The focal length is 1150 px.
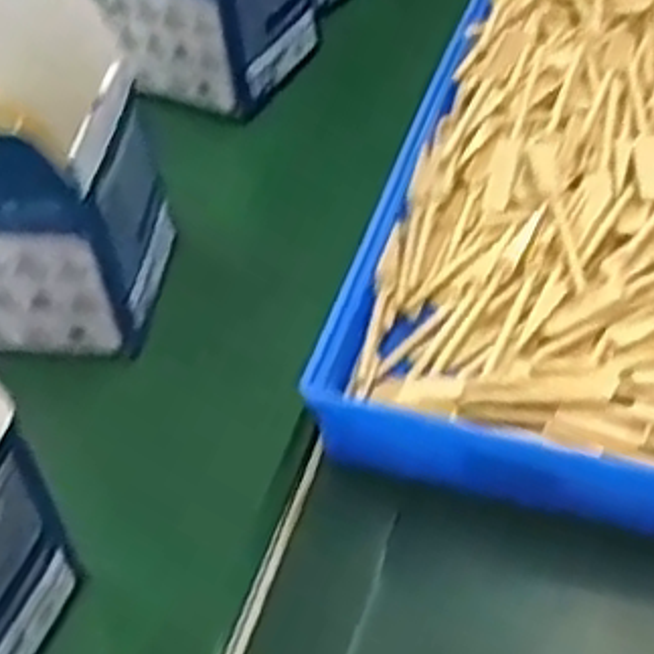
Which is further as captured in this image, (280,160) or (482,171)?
(280,160)

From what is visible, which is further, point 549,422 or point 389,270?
point 389,270

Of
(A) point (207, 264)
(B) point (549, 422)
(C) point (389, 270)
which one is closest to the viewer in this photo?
(B) point (549, 422)

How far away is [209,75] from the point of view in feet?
1.92

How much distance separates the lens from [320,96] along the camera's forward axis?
0.66m

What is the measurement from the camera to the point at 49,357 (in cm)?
49.1

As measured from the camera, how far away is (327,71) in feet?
2.18

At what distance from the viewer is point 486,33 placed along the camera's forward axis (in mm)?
556

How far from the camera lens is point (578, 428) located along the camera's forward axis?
0.42 meters

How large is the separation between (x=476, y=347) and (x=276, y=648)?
146 mm

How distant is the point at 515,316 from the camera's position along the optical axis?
47.0cm

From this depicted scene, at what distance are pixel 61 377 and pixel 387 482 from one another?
150 millimetres

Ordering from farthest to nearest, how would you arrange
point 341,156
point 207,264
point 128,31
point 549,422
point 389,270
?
point 341,156, point 128,31, point 207,264, point 389,270, point 549,422

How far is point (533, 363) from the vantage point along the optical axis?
1.433 ft

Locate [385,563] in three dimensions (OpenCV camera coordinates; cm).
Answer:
(2.1, 8.3, 40.3)

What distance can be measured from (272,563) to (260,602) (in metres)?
0.02

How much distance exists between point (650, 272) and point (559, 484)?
10.3 centimetres

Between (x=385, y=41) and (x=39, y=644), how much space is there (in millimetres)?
445

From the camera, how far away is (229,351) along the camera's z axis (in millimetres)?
524

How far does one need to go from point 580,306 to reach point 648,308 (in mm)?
26

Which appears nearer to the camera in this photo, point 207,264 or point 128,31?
point 207,264

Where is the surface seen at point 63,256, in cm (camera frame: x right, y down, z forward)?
(-10.2, -2.7, 45.4)

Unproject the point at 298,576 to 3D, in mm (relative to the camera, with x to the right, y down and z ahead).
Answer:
(-10, 89, 410)
